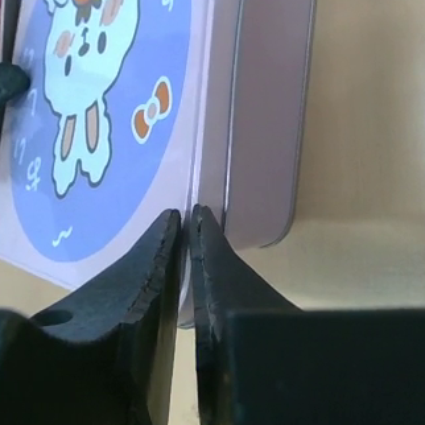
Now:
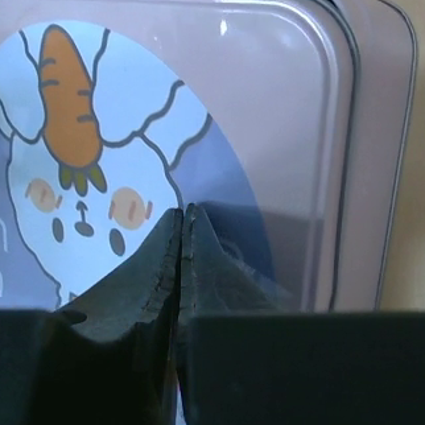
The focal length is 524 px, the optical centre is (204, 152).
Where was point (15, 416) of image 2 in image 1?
on the gripper
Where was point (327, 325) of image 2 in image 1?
on the gripper
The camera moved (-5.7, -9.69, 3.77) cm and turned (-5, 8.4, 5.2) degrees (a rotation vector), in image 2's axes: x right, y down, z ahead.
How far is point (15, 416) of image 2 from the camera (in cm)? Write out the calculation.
In image 1: it moves with the camera, so can't triangulate
Depth by eye ≈ 3.0 cm
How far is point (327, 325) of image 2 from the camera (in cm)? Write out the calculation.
In image 1: it moves with the camera, so can't triangulate
Depth by eye ≈ 3.4 cm
